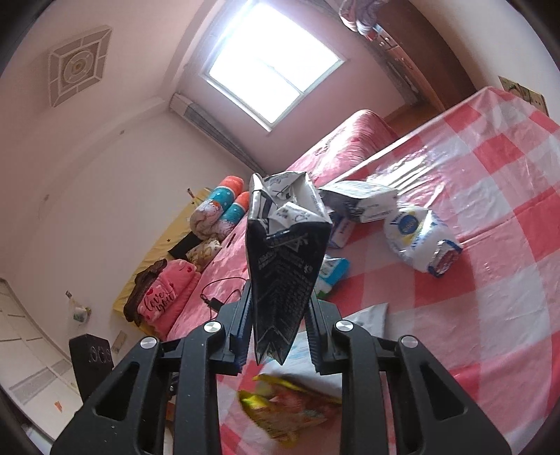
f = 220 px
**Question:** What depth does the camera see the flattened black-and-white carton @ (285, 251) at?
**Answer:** It's 7.8 cm away.

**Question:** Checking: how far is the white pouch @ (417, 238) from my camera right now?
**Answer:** Roughly 16.4 cm from the viewpoint.

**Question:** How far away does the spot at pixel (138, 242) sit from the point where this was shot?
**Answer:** I'd estimate 201.8 cm.

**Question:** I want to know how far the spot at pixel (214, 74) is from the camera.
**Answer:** Approximately 236.1 cm.

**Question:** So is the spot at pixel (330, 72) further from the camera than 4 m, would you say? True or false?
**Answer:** false

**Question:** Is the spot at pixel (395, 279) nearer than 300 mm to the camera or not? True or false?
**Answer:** true

